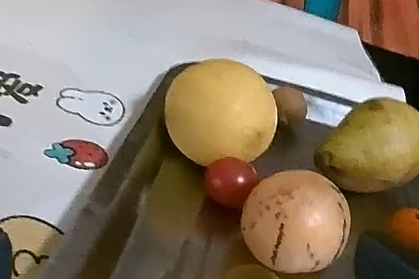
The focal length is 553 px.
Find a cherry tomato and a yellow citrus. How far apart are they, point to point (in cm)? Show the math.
Cherry tomato: at (231, 182), depth ≈ 25.3 cm
Yellow citrus: at (220, 120), depth ≈ 26.5 cm
Gap across the image ≈ 2.8 cm
Depth gap = 26.5 − 25.3 = 1.2 cm
Straight-line distance = √(gap across the image² + depth gap²) = √(2.8² + 1.2²) = 3.0 cm
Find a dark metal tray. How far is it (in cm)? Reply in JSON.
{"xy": [134, 254], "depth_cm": 21.5}
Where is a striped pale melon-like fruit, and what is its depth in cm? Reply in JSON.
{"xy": [295, 220], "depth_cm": 21.3}
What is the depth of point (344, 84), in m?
0.448
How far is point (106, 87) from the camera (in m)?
0.343
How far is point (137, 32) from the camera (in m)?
0.448
